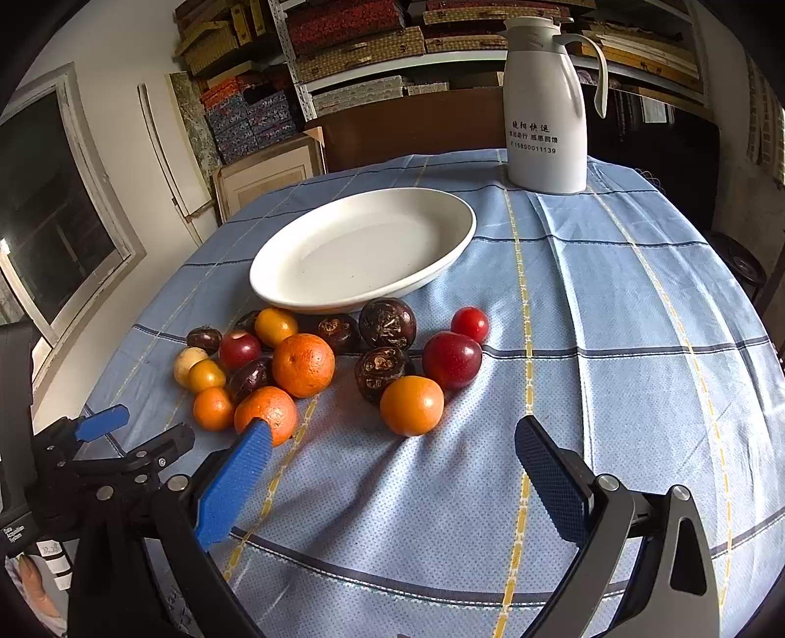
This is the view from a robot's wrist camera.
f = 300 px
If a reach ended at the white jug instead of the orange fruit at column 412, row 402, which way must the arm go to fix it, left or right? left
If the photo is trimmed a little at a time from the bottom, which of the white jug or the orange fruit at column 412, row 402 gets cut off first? the orange fruit
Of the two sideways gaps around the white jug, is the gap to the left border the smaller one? no
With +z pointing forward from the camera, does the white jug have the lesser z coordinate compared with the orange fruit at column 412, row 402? no
